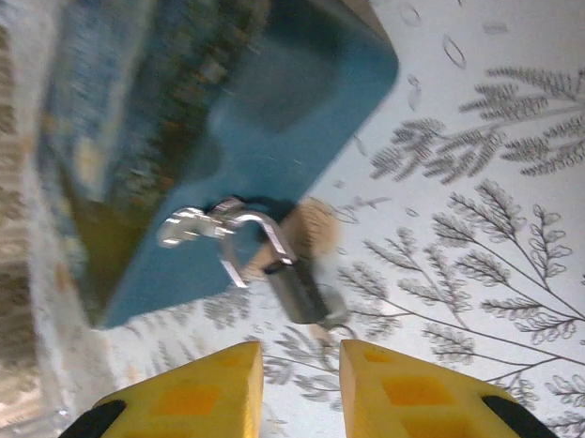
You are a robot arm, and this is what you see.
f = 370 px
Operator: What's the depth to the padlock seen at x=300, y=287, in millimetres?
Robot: 159 mm
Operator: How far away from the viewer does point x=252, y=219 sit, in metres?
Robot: 0.153 m
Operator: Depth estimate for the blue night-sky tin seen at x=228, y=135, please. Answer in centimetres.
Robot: 11.2 cm
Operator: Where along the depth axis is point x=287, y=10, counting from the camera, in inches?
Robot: 3.7 in
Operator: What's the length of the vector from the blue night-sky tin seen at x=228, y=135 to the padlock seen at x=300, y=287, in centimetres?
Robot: 7.6 cm
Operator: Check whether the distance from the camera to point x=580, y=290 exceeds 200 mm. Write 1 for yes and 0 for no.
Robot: 0
